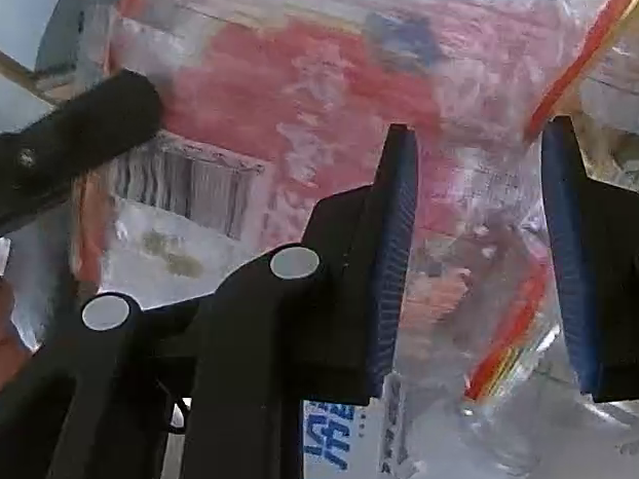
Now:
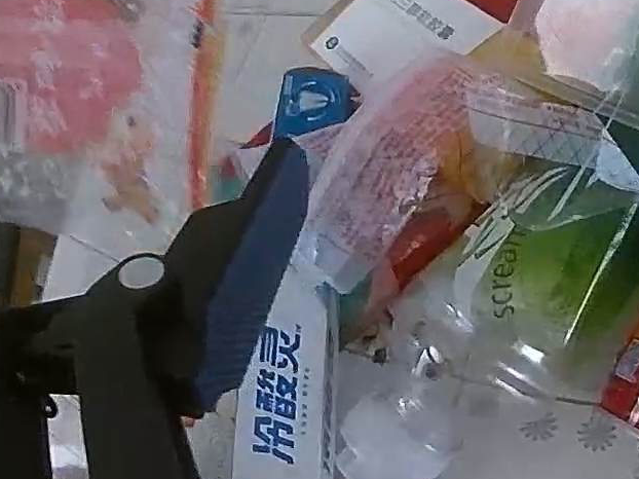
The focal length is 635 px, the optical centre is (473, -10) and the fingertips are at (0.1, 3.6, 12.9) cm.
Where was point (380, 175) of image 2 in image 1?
[480, 144]
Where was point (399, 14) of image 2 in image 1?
out of view
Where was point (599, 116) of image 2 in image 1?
out of view
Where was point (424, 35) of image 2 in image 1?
out of view
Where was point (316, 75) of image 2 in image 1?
[404, 18]
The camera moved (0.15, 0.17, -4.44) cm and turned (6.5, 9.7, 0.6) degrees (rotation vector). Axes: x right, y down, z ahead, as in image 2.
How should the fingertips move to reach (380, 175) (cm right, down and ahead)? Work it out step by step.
In image 1: (480, 144)
Lens distortion: small
Without the rotation = (480, 144) rotated by (-6.5, -9.7, -0.6) degrees = (372, 226)
Shift in y = 226 − 175 = 51 px
Pixels from centre = 226 − (-10) = 236 px
Depth = (focal length × move down − pixels from centre × move ahead) / shift = (635 × 0.17 − 236 × (-4.44)) / 51 = (107.95 − (-1047.84)) / 51 = 1155.79 / 51 = 22.7 cm
Right of the camera ≈ -3.5 cm
Down from the camera ≈ 6.9 cm
Offset = (right, down, depth) − fingertips = (-3.5, 6.9, 22.7) − (0.1, 3.6, 12.9) = (-3.6, 3.3, 9.8) cm
Would closing now pinch that exact spot? no
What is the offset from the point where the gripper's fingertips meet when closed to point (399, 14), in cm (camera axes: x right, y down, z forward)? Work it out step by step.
In image 1: out of view, so can't triangulate
Depth ≈ 32.8 cm
Right of the camera = (x − centre x) × depth / focal length = (399 − 473) × 32.8 / 635 = -3.8 cm
Down from the camera = (y − centre y) × depth / focal length = (14 − (-10)) × 32.8 / 635 = 1.2 cm
Offset = (right, down, depth) − fingertips = (-3.8, 1.2, 32.8) − (0.1, 3.6, 12.9) = (-3.9, -2.4, 19.9) cm
Would closing now pinch that exact spot? no
